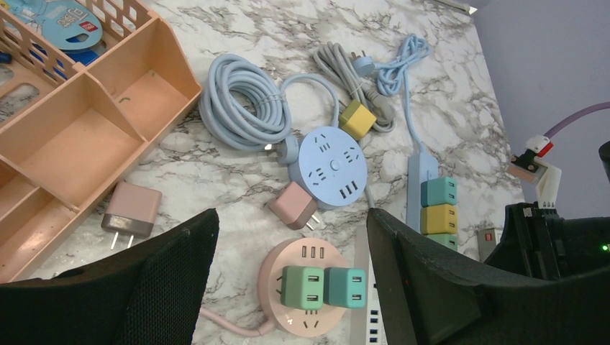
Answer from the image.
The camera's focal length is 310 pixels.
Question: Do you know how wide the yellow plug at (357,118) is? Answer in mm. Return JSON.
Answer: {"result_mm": 43}

